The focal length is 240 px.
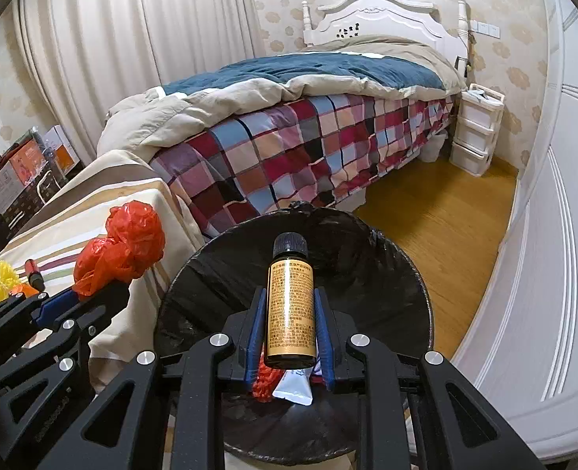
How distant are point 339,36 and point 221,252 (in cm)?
227.5

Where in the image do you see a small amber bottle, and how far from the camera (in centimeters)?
(290, 303), 10.4 centimeters

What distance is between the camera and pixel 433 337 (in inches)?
6.48

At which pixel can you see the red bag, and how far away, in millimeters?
(125,240), 111 millimeters

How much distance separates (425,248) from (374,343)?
993 mm

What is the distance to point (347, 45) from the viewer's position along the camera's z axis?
1.40 m

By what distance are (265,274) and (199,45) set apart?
213.7 cm

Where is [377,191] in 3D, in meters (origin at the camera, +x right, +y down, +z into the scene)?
(0.459, -0.226, 1.188)

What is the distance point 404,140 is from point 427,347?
943 millimetres

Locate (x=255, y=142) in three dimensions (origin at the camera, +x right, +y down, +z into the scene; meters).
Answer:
(-0.070, -0.193, 0.482)

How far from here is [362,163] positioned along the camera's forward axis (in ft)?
2.49

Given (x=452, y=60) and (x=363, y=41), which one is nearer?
(x=452, y=60)

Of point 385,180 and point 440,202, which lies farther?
point 385,180

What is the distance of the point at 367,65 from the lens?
73.2 centimetres

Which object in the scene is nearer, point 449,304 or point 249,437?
point 249,437

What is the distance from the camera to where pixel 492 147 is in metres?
1.09

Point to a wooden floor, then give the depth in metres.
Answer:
(448, 217), 1.003 metres

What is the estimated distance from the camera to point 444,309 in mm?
703

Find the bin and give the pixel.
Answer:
(385, 264)

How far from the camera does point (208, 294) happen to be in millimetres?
269

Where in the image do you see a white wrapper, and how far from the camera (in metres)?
(294, 386), 0.215 metres

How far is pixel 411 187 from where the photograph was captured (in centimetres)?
118.1
